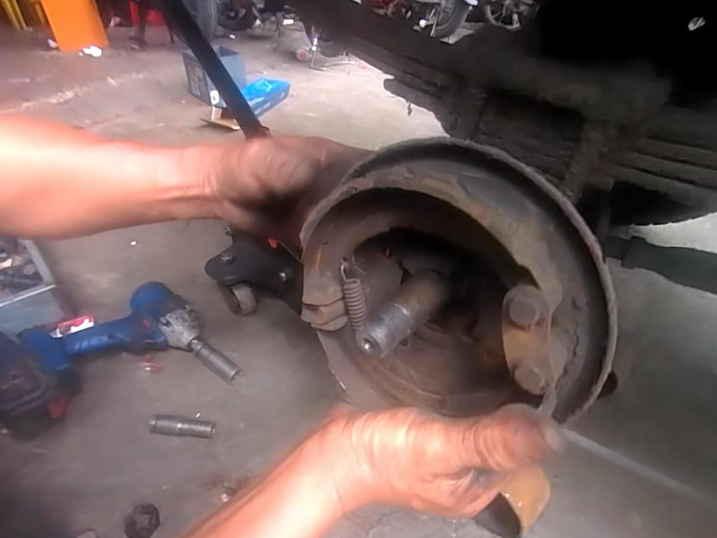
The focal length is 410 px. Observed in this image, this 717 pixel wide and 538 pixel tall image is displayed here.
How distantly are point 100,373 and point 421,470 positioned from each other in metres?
0.542

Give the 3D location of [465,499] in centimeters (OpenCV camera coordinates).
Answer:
(5.4, 11.6, 21.0)

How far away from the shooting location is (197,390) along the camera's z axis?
558 mm

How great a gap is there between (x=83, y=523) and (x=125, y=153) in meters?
0.386

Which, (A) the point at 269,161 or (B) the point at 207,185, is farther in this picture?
(B) the point at 207,185

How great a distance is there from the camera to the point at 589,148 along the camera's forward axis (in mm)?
213

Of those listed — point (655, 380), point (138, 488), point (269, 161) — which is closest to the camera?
point (269, 161)

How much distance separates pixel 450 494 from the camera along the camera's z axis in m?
0.203

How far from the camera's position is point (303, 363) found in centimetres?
60.8

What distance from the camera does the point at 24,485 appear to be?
1.482ft

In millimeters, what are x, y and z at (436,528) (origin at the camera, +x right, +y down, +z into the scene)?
(81, 271, 434)

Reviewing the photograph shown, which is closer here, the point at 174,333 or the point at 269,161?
the point at 269,161

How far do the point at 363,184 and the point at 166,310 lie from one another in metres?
0.496

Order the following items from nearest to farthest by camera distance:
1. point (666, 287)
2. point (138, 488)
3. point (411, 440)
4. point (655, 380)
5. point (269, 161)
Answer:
point (411, 440) → point (269, 161) → point (138, 488) → point (655, 380) → point (666, 287)

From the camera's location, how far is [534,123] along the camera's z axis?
22.5cm

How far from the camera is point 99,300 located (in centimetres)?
69.0

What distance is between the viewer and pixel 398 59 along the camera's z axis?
0.845ft

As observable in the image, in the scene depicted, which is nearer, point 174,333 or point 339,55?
point 174,333

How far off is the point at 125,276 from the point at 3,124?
0.502m

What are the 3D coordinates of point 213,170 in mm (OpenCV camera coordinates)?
(-97, -66, 275)

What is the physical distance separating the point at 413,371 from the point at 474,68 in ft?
0.588

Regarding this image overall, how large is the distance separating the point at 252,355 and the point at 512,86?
1.673 ft

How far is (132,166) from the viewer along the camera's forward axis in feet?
0.957
